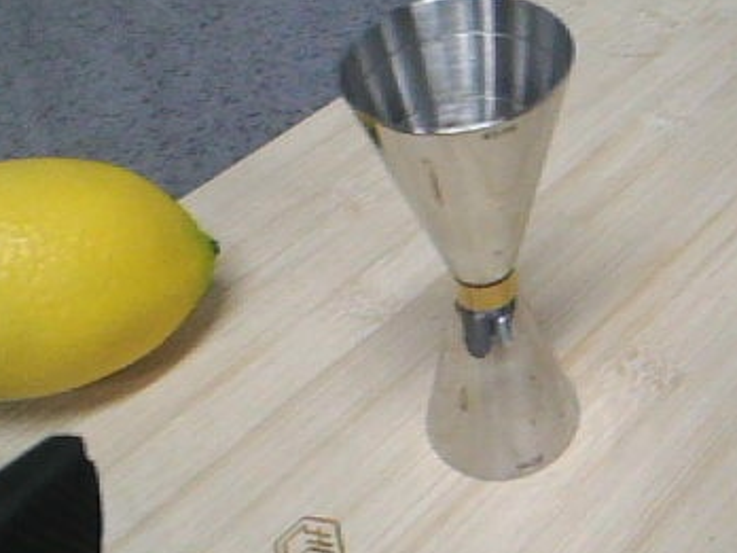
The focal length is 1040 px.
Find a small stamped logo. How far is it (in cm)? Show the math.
Position in the image: (308, 551)
Opposite edges: (274, 548), (344, 548)
Span in the image = 344 - 274 = 70 px
True span: about 1.7 cm
Distance = focal length * true span / span in the image = 1040 * 1.7 / 70 = 25.3 cm
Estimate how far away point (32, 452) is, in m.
0.10
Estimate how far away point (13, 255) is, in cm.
26.1
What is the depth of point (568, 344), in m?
0.30
